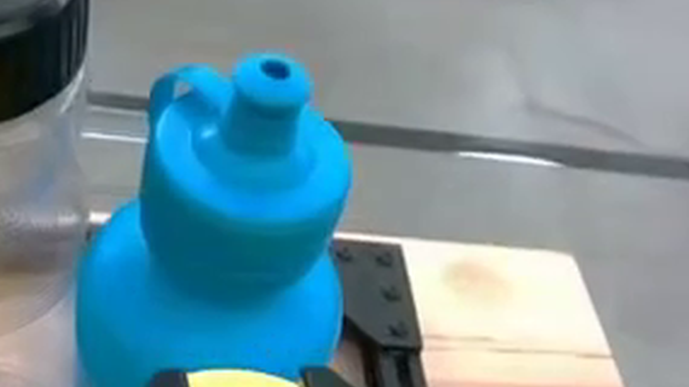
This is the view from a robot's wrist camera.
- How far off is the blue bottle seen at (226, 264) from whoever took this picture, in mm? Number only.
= 173
